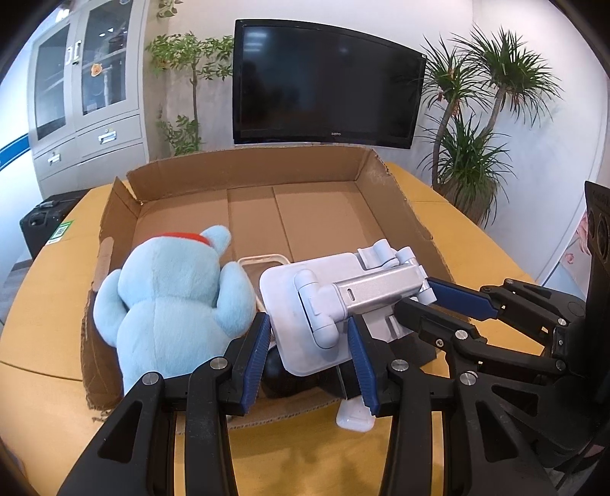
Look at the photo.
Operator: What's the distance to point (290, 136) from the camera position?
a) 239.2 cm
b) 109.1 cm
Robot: b) 109.1 cm
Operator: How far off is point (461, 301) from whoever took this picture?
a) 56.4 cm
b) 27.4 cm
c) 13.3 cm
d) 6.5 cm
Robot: c) 13.3 cm
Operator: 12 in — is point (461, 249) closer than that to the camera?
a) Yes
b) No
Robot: b) No
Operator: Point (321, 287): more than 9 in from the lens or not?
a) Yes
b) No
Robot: b) No
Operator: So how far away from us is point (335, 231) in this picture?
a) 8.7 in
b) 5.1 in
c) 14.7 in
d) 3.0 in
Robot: c) 14.7 in
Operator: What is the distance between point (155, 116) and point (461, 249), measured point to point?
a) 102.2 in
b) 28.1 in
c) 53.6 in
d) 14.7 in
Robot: c) 53.6 in
